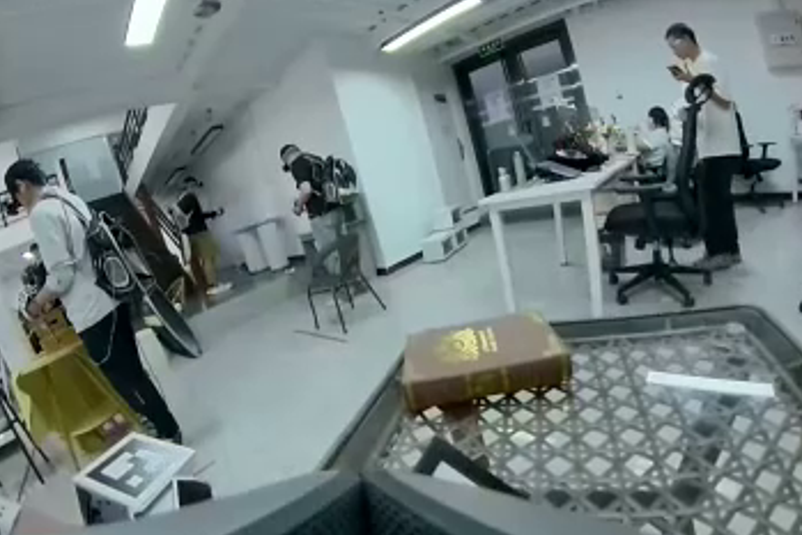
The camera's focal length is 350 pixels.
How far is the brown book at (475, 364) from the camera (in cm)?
46.0
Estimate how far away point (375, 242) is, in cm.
386.8
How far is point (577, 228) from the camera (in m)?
3.53
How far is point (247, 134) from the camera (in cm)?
474.3
